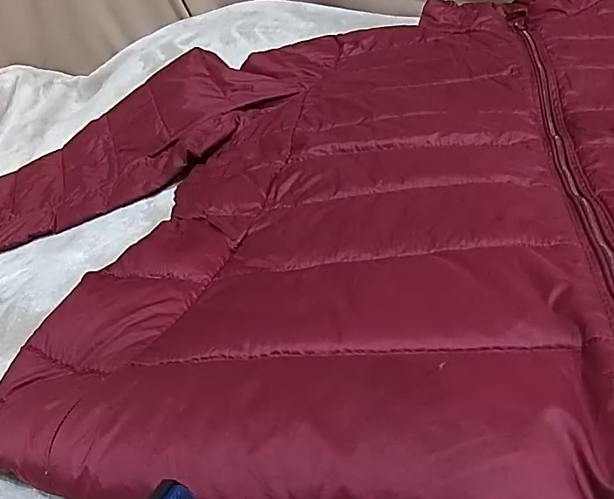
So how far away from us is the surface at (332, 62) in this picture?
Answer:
approx. 0.538 metres
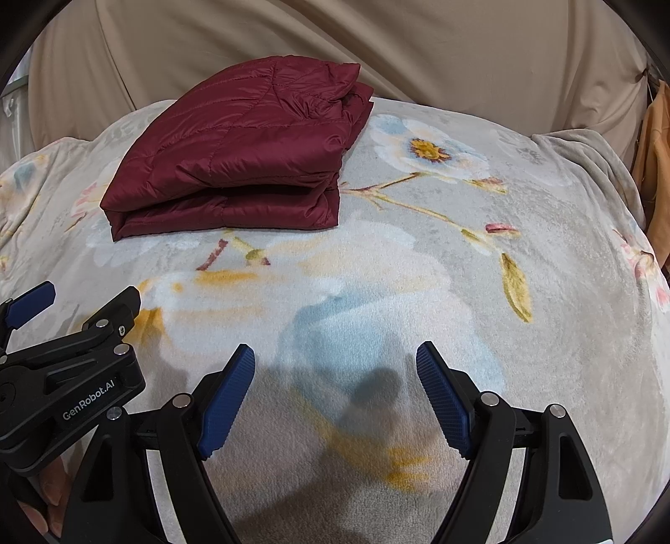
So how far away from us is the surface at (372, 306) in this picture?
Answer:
approx. 0.152 metres
